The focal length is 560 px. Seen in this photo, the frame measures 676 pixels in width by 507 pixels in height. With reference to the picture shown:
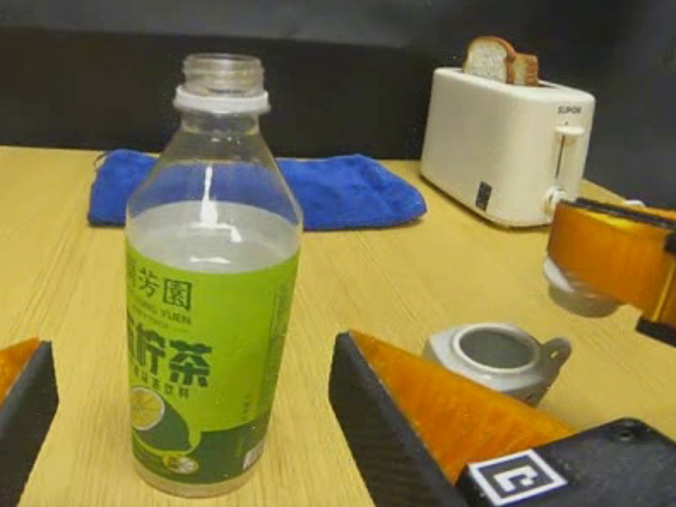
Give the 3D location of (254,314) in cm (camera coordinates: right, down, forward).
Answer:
(-2.6, 2.3, 17.5)

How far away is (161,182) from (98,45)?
0.55 m

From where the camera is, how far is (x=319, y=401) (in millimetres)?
289

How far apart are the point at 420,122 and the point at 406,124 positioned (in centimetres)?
2.0

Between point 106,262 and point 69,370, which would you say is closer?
point 69,370

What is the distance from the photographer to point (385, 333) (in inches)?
14.23

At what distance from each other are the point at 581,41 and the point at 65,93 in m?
0.75

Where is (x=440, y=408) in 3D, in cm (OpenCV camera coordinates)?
(2.6, 4.3, 12.8)

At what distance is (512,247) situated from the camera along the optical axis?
0.52 m

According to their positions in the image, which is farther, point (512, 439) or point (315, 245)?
point (315, 245)

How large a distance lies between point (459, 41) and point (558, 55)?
18.0 centimetres

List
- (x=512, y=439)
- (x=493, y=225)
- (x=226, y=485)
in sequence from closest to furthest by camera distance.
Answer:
(x=512, y=439)
(x=226, y=485)
(x=493, y=225)

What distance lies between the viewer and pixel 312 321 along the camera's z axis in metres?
0.36

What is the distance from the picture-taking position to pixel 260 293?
17.2 centimetres

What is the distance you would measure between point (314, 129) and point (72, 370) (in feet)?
1.67

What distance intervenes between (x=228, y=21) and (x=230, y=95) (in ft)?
1.72

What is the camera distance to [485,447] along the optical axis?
11.0cm

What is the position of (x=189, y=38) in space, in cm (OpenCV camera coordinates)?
(-17.5, -29.5, 59.7)

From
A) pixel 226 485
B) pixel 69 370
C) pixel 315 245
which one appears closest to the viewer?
pixel 226 485

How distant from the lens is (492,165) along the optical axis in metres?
0.54

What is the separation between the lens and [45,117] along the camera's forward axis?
62.3 centimetres

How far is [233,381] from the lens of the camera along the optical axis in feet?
0.61

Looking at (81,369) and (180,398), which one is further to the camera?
(81,369)
